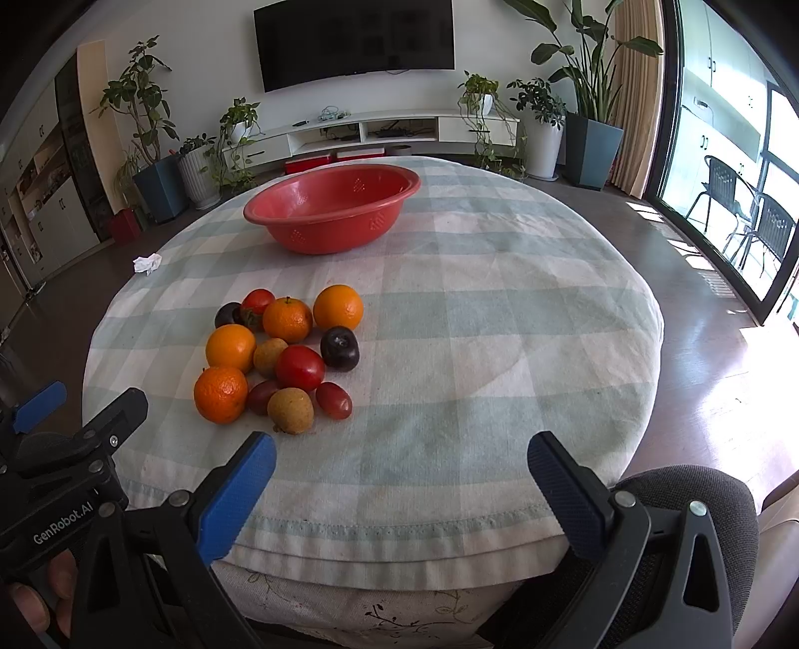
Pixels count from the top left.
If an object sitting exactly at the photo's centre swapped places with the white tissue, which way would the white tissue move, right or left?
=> Right
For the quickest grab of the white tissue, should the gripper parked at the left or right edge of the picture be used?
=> Left
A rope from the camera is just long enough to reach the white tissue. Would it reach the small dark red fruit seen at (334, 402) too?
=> Yes
